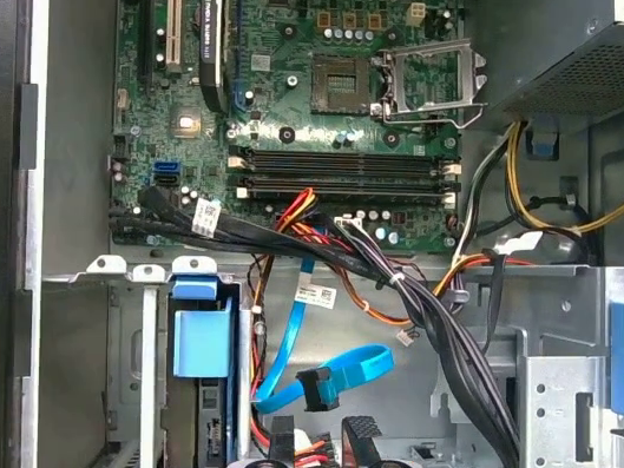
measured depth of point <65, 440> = 24 cm
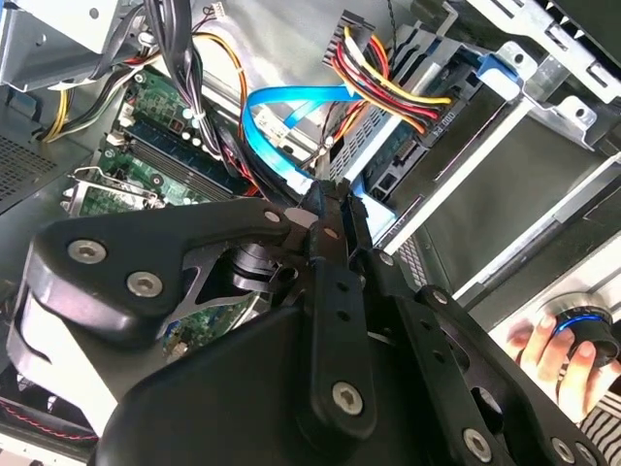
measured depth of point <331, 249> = 11 cm
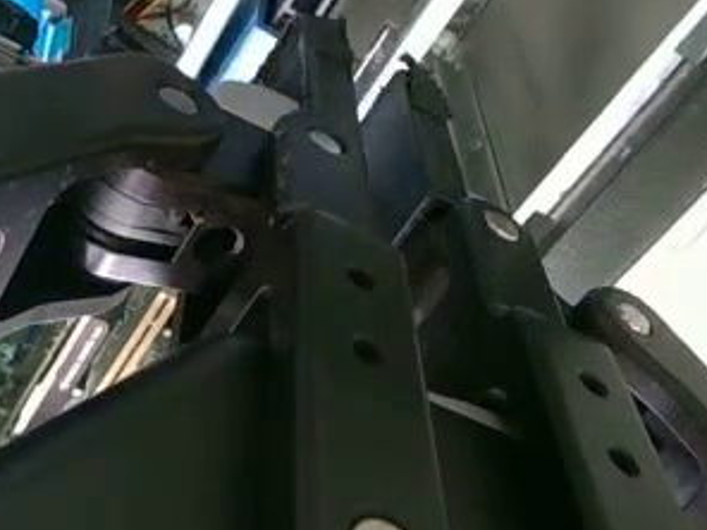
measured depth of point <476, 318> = 11 cm
